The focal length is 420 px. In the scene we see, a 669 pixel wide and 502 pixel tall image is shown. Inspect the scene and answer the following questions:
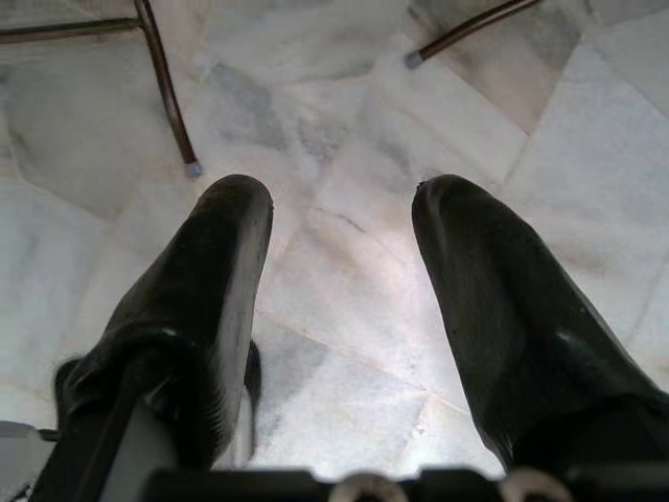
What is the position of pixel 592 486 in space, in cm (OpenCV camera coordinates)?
(3.8, 3.6, 6.1)

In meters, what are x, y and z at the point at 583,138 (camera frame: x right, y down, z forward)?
(0.459, -0.196, 0.763)

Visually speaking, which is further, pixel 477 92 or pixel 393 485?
pixel 477 92

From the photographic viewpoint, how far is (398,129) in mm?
732

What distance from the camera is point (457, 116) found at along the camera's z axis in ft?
2.44

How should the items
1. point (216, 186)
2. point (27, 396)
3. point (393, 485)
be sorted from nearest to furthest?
1. point (393, 485)
2. point (216, 186)
3. point (27, 396)

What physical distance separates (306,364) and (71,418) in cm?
62.0

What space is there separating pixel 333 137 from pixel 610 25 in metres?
0.61

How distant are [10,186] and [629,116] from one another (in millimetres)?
1097

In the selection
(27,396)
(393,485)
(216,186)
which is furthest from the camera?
(27,396)

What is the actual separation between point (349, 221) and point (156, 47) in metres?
0.39

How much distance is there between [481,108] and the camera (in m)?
0.75

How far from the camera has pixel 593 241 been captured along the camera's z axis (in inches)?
28.88

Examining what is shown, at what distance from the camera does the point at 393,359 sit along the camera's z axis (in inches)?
26.49

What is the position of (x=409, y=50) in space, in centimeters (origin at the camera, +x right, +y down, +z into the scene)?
(13.6, -35.4, 75.9)

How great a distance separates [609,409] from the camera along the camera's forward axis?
0.218 ft

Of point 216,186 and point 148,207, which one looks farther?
point 148,207

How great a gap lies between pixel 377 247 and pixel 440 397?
0.862 ft

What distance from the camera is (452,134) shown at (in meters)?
0.74

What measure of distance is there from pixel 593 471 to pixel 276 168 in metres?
0.68

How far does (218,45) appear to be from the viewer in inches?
28.84

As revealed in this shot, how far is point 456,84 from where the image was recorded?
2.478 feet

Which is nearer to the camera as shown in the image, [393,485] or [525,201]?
[393,485]
